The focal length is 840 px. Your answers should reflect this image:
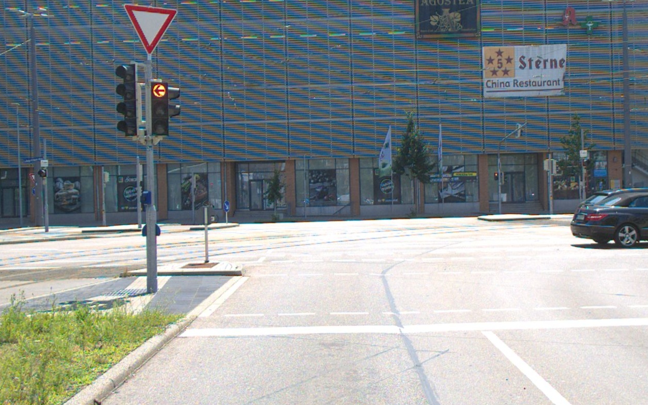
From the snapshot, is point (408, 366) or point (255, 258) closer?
point (408, 366)

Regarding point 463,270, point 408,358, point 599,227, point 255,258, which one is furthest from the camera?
point 599,227

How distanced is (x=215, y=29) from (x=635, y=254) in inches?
2155

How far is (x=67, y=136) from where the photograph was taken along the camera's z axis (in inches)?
2773

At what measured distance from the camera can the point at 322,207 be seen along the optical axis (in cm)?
6977

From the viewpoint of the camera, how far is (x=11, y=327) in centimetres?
969

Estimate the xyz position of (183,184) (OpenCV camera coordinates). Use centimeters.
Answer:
(-1173, -144, 7042)

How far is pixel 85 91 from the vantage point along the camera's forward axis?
2773 inches

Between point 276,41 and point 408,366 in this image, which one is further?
point 276,41

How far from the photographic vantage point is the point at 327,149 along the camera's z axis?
6920 cm

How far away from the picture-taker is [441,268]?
17.2m

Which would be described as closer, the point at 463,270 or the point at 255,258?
the point at 463,270

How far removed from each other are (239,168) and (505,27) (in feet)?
82.4

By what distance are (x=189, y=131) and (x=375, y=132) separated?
1546cm

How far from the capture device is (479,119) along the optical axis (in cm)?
6839

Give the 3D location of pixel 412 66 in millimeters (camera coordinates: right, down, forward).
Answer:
(7302, -10657, 68716)

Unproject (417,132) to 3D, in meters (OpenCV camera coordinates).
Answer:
(7.70, -5.53, 68.69)

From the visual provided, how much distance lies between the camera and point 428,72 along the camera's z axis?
225ft

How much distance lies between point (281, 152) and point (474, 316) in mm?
59289

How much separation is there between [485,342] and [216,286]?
658 centimetres

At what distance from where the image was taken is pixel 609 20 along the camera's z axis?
67550mm

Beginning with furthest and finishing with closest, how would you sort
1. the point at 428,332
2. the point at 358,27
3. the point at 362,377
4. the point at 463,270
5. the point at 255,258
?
1. the point at 358,27
2. the point at 255,258
3. the point at 463,270
4. the point at 428,332
5. the point at 362,377

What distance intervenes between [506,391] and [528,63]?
212ft
